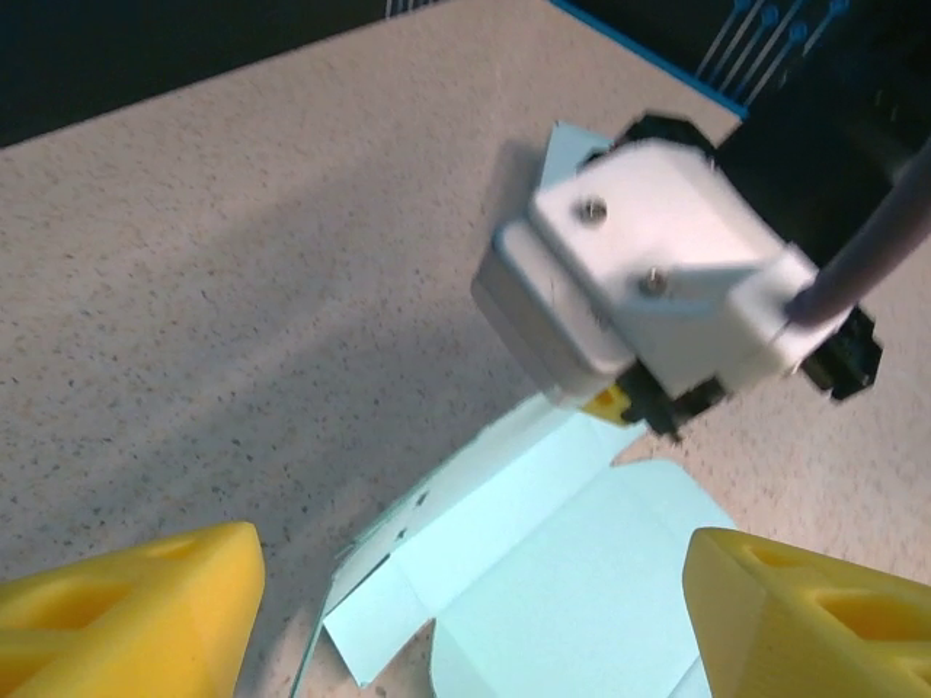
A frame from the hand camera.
vertical fingertip jog to the paper box at (553, 582) in wrist frame	Down: 17 centimeters
camera range to the paper box at (553, 582)	30 centimeters
lateral gap from the fingertips to the paper box at (553, 582)	Right: 4 centimeters
